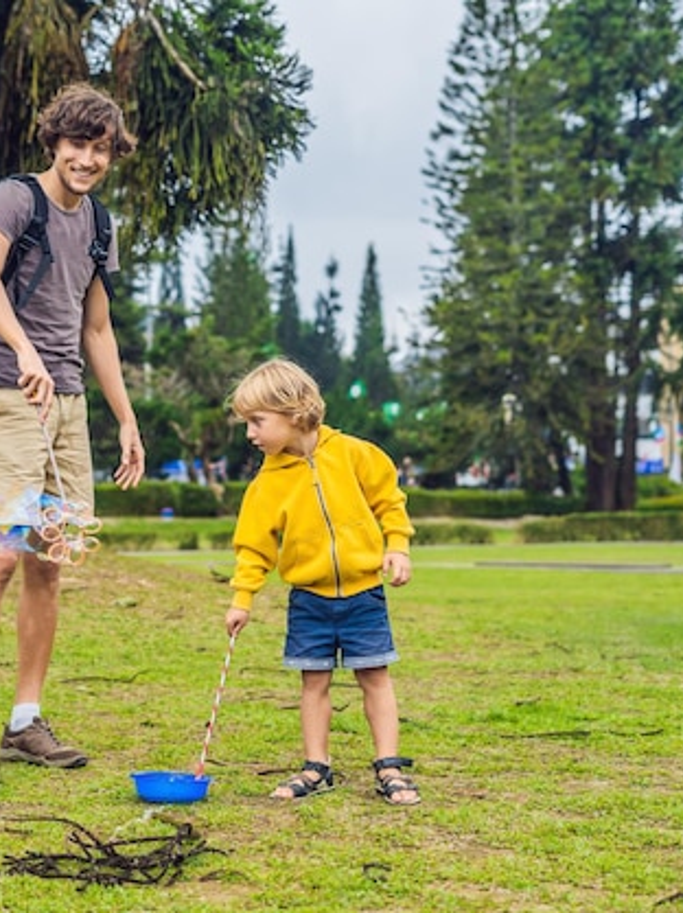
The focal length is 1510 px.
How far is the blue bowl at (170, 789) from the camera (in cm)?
412.1
